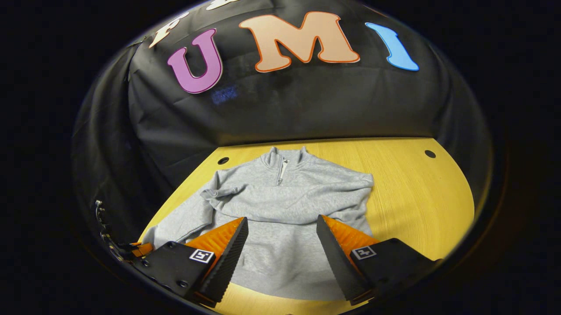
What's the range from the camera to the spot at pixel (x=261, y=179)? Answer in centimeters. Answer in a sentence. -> That's 44.3 centimetres.
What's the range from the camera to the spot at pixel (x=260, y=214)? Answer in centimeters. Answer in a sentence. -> That's 28.3 centimetres.
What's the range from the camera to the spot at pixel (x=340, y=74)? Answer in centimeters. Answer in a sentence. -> That's 36.9 centimetres.
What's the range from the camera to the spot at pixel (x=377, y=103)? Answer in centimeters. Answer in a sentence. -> That's 39.4 centimetres.
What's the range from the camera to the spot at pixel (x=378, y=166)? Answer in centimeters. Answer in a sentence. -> That's 35.8 centimetres.
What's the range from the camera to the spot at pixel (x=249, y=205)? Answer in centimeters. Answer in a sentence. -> That's 31.5 centimetres.
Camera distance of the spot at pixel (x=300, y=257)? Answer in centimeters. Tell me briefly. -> 19.5 centimetres or so.
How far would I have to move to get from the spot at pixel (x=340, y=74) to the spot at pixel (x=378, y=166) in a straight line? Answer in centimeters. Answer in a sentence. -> It comes to 37.0 centimetres.
